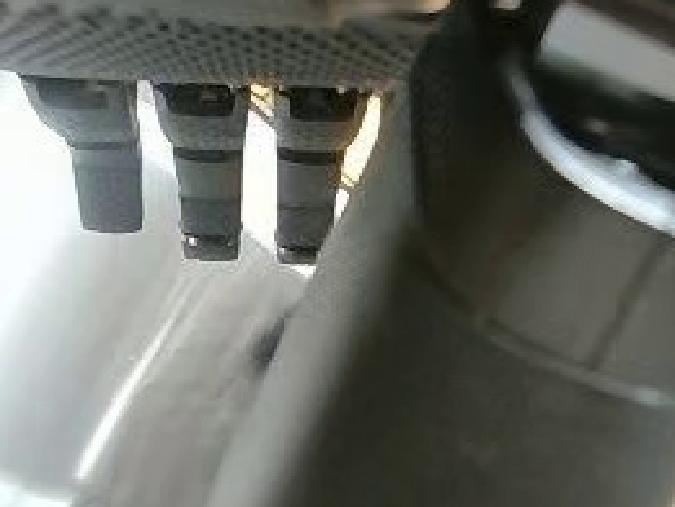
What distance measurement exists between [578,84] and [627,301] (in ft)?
0.049

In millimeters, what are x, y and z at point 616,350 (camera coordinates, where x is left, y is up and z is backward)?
(-20, -7, -56)

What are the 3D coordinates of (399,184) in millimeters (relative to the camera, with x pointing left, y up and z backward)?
(-4, 5, -59)

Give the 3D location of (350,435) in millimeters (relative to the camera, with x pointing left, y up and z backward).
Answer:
(-1, -15, -62)

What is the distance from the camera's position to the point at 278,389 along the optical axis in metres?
0.072

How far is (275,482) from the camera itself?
67mm

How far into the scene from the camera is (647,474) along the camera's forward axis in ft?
0.204

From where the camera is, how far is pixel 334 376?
0.063 metres

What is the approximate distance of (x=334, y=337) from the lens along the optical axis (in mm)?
63

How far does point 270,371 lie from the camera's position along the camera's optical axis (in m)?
0.075

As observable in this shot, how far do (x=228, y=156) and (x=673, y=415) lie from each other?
0.099m

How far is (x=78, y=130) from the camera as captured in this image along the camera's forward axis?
128 mm

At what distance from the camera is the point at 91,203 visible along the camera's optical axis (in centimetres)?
15.6

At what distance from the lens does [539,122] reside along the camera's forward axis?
0.171 ft
